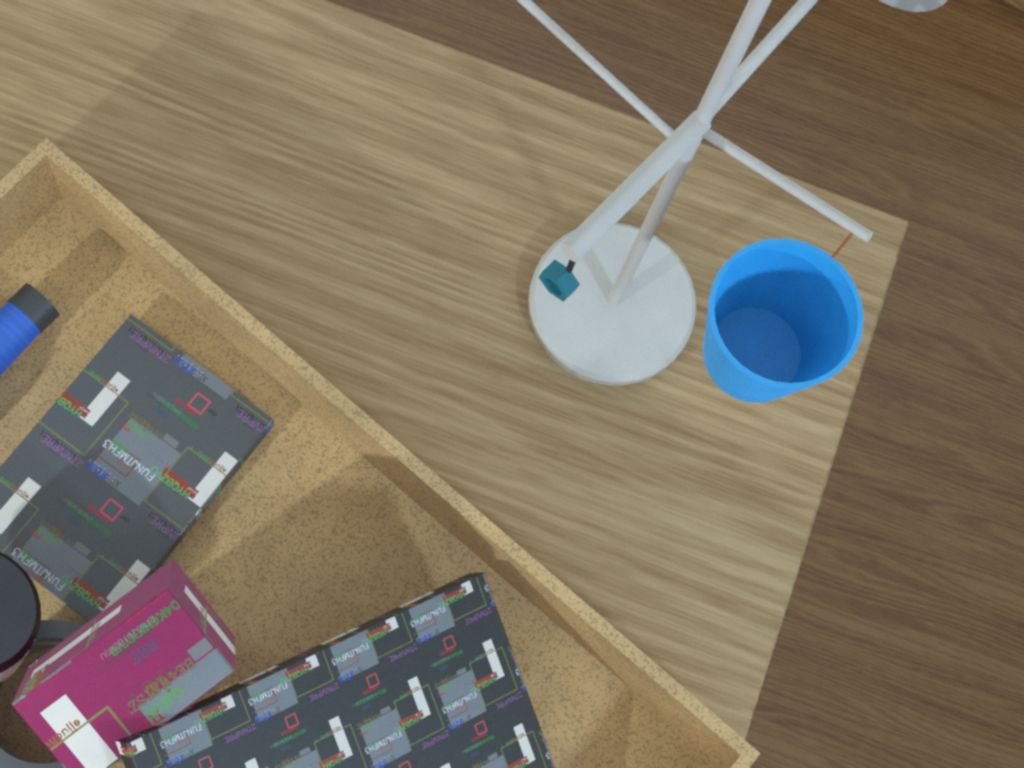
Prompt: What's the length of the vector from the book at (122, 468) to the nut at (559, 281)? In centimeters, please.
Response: ~36.4 cm

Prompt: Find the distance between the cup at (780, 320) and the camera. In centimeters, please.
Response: ~99.2 cm

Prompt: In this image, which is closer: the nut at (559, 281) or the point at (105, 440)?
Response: The nut at (559, 281)

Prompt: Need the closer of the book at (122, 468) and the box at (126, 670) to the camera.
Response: The box

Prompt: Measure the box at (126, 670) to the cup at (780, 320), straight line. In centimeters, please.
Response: ~41.7 cm

